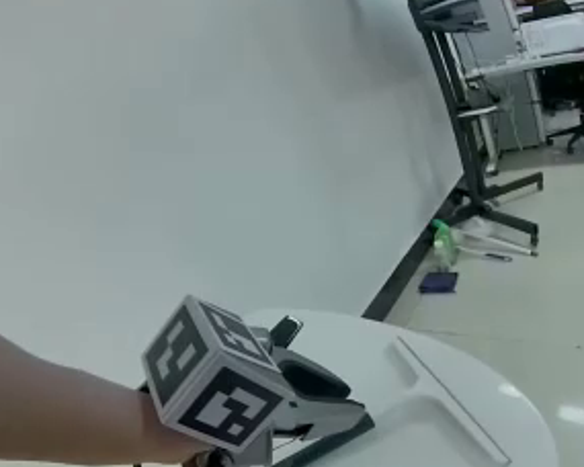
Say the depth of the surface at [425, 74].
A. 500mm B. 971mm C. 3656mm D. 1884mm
D
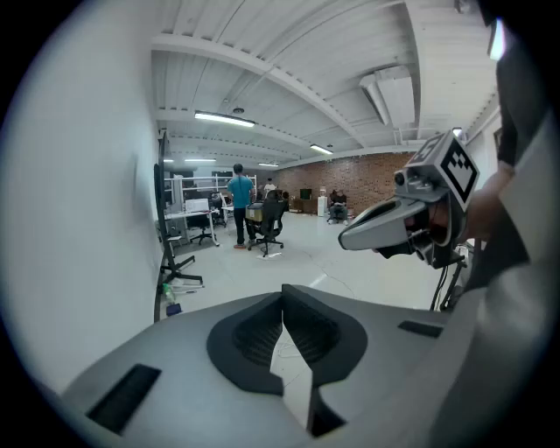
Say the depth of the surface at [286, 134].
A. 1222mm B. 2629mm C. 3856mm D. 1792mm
C
